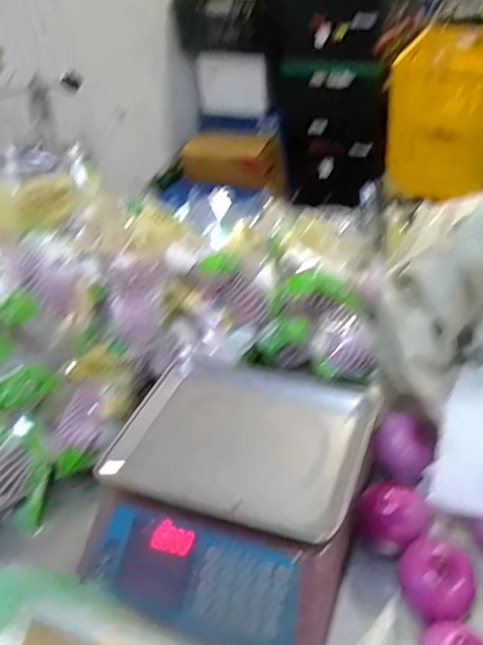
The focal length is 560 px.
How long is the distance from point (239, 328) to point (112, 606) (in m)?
0.48

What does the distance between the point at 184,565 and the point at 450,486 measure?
0.35 metres

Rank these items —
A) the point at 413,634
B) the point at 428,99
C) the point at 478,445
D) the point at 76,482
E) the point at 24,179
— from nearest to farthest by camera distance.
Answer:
1. the point at 413,634
2. the point at 478,445
3. the point at 76,482
4. the point at 24,179
5. the point at 428,99

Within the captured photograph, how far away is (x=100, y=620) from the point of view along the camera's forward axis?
0.72 meters

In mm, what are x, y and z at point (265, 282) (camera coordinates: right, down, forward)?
(46, -76, 1045)

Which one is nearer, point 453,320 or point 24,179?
point 453,320

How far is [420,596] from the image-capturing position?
62.8 cm

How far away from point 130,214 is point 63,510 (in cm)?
52.6

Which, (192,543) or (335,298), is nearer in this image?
(192,543)

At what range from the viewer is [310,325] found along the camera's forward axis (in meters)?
1.02

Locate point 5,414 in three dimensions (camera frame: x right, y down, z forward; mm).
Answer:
(-362, 140, 907)

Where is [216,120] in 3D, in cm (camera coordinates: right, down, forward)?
(-11.0, -90.3, 248.5)

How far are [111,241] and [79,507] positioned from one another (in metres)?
0.45

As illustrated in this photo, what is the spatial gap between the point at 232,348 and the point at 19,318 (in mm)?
351

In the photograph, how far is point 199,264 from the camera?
1.03m

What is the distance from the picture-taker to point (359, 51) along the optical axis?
2155 mm

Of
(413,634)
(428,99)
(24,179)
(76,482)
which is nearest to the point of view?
(413,634)

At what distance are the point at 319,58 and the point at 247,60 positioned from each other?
314 mm

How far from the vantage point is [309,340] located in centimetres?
99.4

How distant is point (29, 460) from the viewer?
2.863 ft

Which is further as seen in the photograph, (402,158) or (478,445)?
(402,158)

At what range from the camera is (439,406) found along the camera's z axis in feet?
2.39

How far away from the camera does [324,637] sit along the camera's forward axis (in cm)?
66.7
